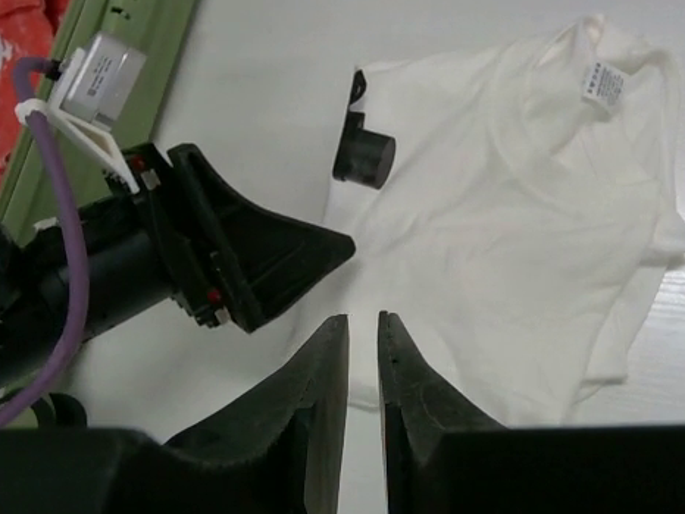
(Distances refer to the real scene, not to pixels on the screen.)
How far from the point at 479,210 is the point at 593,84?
0.105m

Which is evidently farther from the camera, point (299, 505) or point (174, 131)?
point (174, 131)

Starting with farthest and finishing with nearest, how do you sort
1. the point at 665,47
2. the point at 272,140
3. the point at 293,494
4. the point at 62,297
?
the point at 272,140, the point at 665,47, the point at 62,297, the point at 293,494

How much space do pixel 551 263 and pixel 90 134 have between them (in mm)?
266

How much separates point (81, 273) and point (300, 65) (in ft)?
0.925

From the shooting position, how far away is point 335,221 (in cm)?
41.6

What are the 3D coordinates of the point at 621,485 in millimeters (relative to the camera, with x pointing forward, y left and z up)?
(30, -15, -12)

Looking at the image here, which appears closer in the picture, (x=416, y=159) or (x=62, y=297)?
(x=62, y=297)

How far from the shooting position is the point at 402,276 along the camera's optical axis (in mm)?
391

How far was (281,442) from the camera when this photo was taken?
0.071 m

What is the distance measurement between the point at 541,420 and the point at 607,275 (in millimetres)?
96

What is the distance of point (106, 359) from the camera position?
0.472 metres

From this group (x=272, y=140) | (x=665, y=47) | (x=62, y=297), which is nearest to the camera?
(x=62, y=297)

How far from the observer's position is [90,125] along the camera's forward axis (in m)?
0.270

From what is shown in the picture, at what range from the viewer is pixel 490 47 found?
1.330 feet

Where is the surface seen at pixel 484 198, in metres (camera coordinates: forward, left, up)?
(0.383, -0.095, 0.039)

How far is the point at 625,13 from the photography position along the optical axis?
1.239 feet

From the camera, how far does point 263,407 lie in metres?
0.088

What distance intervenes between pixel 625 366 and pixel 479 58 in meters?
0.231

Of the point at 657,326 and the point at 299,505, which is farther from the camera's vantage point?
the point at 657,326

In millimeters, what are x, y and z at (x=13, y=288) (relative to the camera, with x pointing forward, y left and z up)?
(244, 133, -13)

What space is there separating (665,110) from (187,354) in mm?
367

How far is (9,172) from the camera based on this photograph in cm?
38.2
